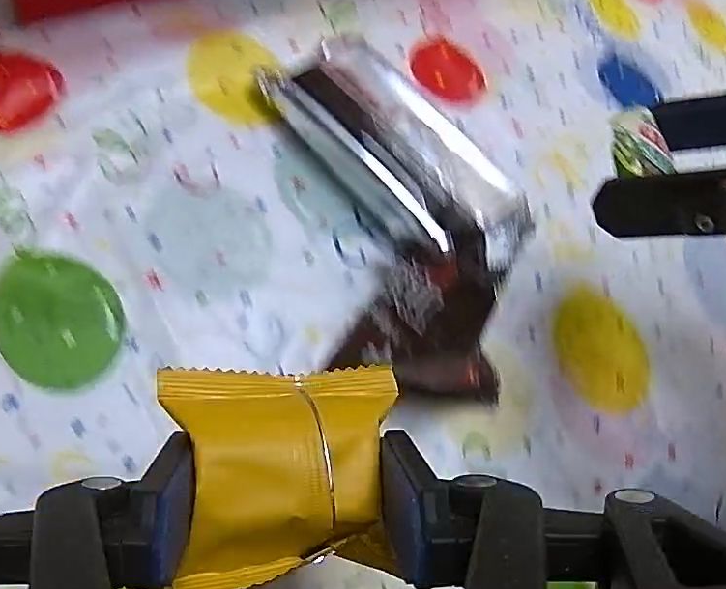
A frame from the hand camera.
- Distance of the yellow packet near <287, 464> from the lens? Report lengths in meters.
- 0.140 meters
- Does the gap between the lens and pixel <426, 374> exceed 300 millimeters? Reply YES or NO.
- NO
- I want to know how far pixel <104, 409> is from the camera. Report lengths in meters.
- 0.212 meters
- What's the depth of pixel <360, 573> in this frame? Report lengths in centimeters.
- 20.9 centimeters
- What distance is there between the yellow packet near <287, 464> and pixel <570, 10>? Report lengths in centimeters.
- 33.0 centimeters
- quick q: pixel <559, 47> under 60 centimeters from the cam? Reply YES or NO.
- YES
